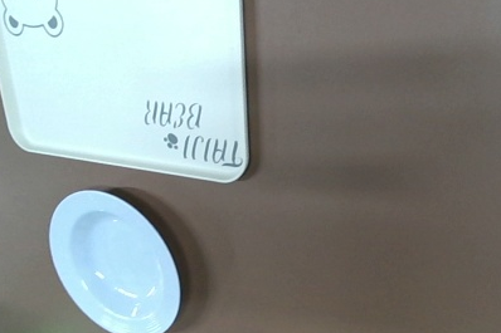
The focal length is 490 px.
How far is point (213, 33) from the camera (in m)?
0.505
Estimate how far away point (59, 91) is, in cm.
61.9
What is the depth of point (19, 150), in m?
0.693
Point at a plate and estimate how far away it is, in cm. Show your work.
Pixel: (113, 267)
Endpoints: (56, 207), (173, 323)
Size in the image = √((173 − 56)² + (323 − 207)²) = 165 px
Real size ≈ 22.0 cm
Depth = focal length × real size / size in the image = 490 × 22.0 / 165 = 65.3 cm
